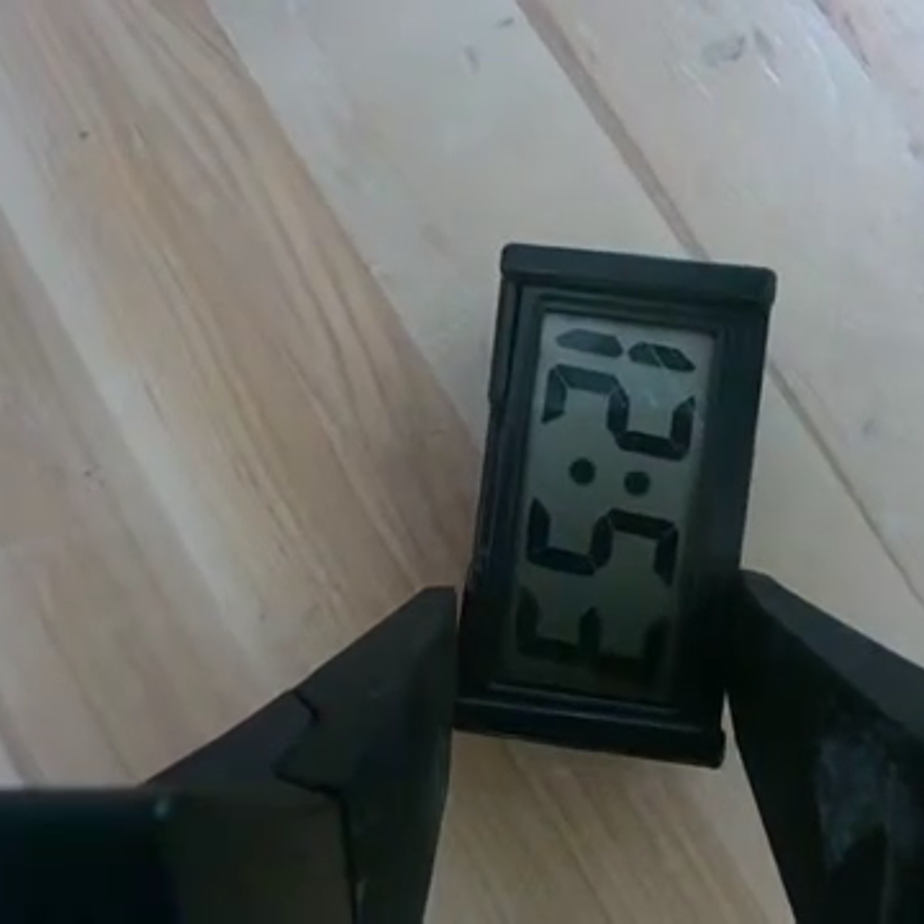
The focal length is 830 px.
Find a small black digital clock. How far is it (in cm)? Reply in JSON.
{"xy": [619, 501], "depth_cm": 10.6}
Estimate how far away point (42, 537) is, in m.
0.118
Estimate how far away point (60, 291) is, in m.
0.124
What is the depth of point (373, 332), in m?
0.125
